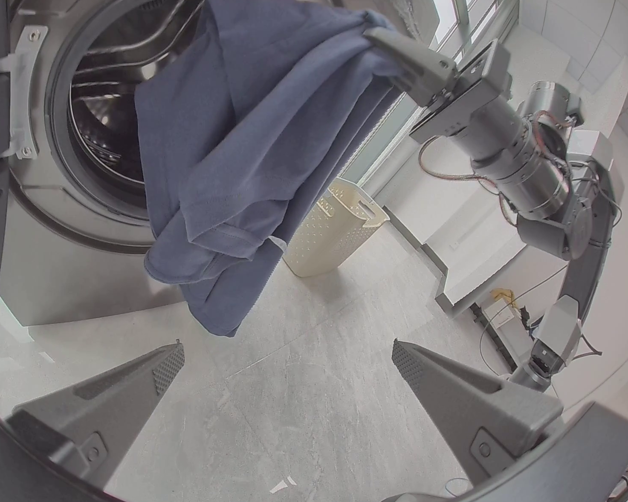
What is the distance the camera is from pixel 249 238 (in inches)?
7.69

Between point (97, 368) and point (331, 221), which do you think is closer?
point (97, 368)

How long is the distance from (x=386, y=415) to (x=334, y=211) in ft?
2.402

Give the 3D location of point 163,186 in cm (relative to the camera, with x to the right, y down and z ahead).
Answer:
(-13.2, -5.6, 16.3)

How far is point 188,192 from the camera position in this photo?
140 mm

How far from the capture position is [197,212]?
0.147 metres

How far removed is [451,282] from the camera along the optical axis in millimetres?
1846

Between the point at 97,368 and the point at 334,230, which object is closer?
the point at 97,368

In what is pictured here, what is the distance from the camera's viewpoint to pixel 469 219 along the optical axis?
2.294 metres

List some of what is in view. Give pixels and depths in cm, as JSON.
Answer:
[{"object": "garment", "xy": [250, 129], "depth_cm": 12.9}]

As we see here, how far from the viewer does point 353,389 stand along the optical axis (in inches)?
26.37

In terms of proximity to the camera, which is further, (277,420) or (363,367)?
(363,367)

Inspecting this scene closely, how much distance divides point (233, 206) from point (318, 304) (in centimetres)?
74.3

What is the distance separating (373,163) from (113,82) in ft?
6.589

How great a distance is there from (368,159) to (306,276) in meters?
1.512

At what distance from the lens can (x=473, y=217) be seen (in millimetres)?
2270

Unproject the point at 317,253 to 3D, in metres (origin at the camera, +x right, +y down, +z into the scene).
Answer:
(0.013, 0.008, 0.803)

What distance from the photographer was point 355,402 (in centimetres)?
63.9
